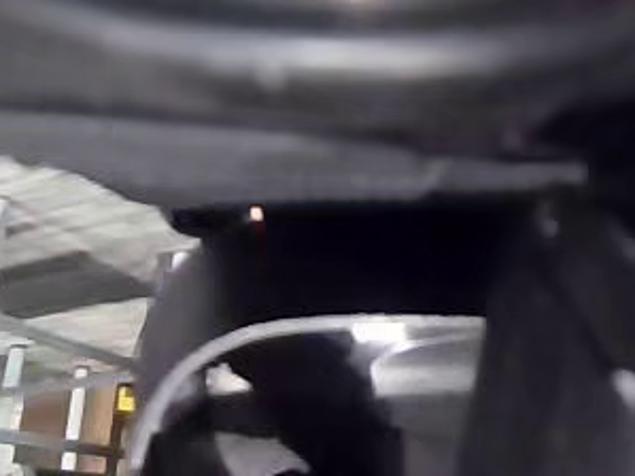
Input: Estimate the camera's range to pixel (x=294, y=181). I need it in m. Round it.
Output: 0.07 m
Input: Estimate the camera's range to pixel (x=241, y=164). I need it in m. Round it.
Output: 0.07 m
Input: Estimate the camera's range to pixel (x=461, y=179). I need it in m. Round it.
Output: 0.06 m
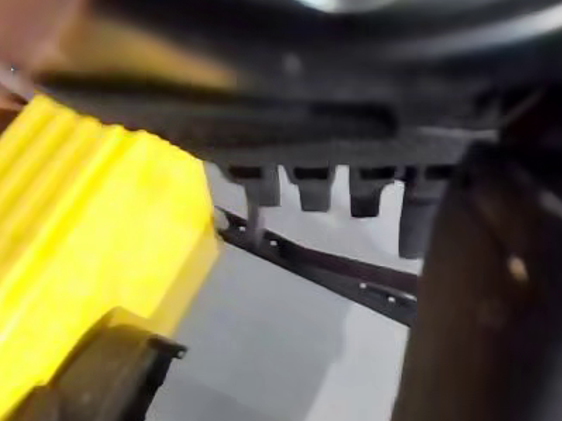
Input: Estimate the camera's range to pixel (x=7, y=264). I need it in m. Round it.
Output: 0.23 m
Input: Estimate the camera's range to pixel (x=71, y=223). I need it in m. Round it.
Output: 0.25 m
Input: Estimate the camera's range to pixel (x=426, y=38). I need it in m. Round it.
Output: 0.05 m
